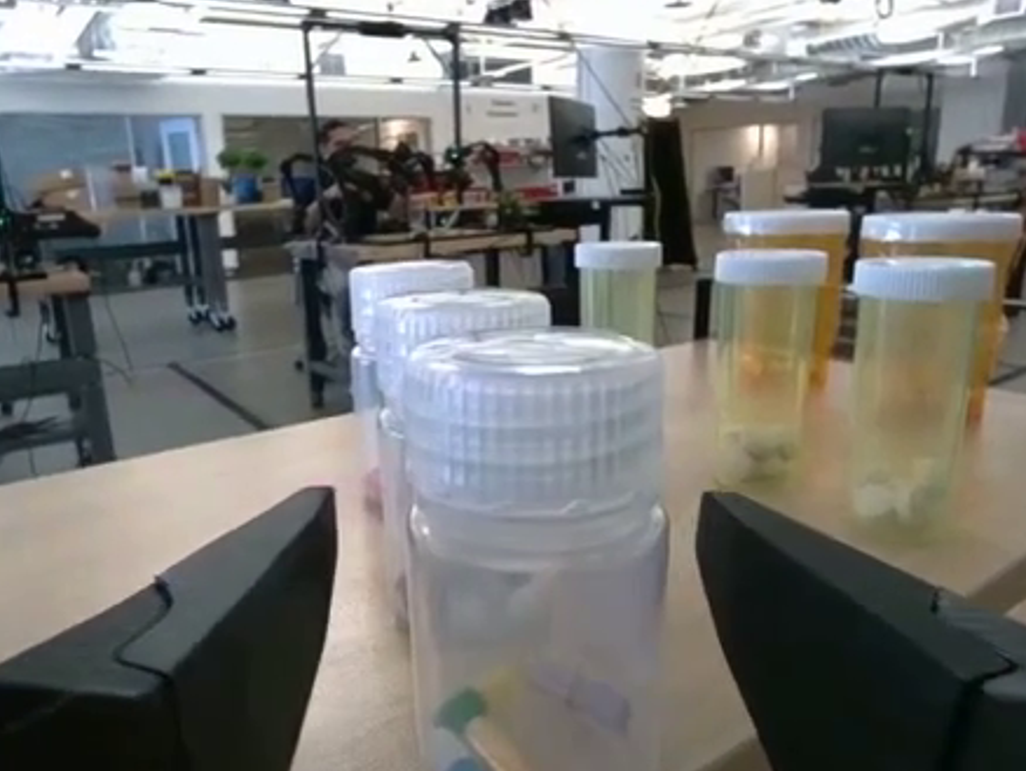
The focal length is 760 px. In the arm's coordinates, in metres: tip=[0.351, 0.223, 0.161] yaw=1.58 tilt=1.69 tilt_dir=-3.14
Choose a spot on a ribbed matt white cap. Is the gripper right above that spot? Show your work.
Ribbed matt white cap: pixel (530, 401)
Going straight down, the gripper lands at: (533, 527)
Error right in the picture: about -0.002 m
Error up in the picture: about -0.021 m (measured parallel to the ground, though from here the point appears above the landing spot)
Picture right, in the arm's axes = (cos(yaw), sin(yaw)) = (cos(1.58), sin(1.58)) = (-0.009, 1.000)
Picture up, in the arm's axes = (-sin(yaw), cos(yaw)) = (-1.000, -0.009)
Move = error right * picture right + error up * picture up = -0.002 * (-0.009, 1.000) + (-0.021) * (-1.000, -0.009) = (0.021, -0.002) m
Target = tip + move = (0.351, 0.223) + (0.021, -0.002) = (0.372, 0.221) m
Length of the move = sqrt(0.021^2 + (-0.002)^2) = 0.021 m
Lined up (within 0.02 m)? 0.021 >= 0.02, so no
